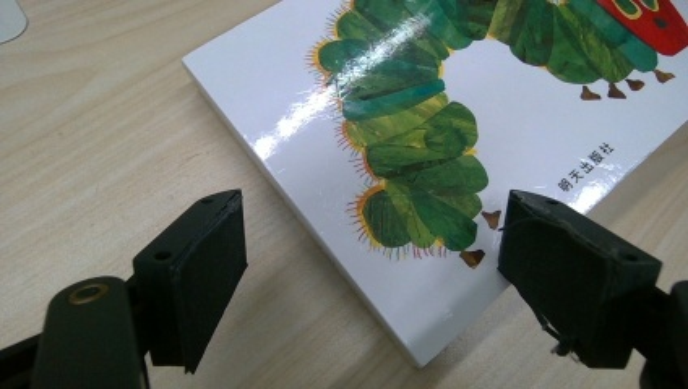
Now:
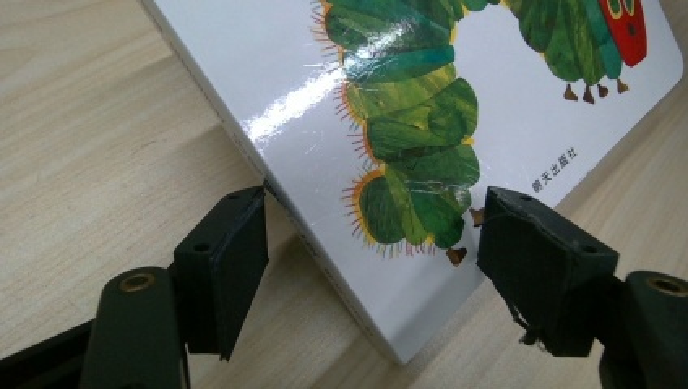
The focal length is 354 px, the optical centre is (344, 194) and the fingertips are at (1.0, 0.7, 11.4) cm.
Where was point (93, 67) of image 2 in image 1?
[144, 84]
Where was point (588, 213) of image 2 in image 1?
[645, 214]
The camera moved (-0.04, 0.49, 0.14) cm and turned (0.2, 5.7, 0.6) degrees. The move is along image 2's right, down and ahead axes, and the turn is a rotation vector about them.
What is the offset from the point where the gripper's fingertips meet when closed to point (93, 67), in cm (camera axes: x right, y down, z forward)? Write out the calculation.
Same point in image 1: (144, 84)
Lens distortion: small
With the camera's turn undone = (144, 84) rotated by (-0.2, -5.7, -0.6) degrees = (94, 81)
Shift in y = 81 − 67 = 14 px
Pixels from centre = 81 − 194 = -113 px
Depth = (focal length × move down − pixels from centre × move ahead) / shift = (354 × 0.49 − (-113) × 0.14) / 14 = (173.46 − (-15.82)) / 14 = 189.28 / 14 = 13.5 cm
Right of the camera = (x − centre x) × depth / focal length = (93 − 344) × 13.5 / 354 = -9.6 cm
Down from the camera = (y − centre y) × depth / focal length = (67 − 194) × 13.5 / 354 = -4.8 cm
From the fingertips = (right, down, depth) − fingertips = (-9.6, -4.8, 13.5) − (1.0, 0.7, 11.4) = (-10.6, -5.5, 2.1) cm
If I closed now, would that point be between the fingertips? no
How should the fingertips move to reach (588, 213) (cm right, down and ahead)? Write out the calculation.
Same point in image 1: (645, 214)
Lens distortion: small
With the camera's turn undone = (645, 214) rotated by (-0.2, -5.7, -0.6) degrees = (589, 211)
Shift in y = 211 − 213 = -2 px, too small to triangulate
Depth ≈ 14.4 cm
Right of the camera ≈ 10.1 cm
Down from the camera ≈ 0.8 cm
From the fingertips = (right, down, depth) − fingertips = (10.1, 0.8, 14.4) − (1.0, 0.7, 11.4) = (9.1, 0.1, 3.0) cm
If I closed now, would that point be between the fingertips? no
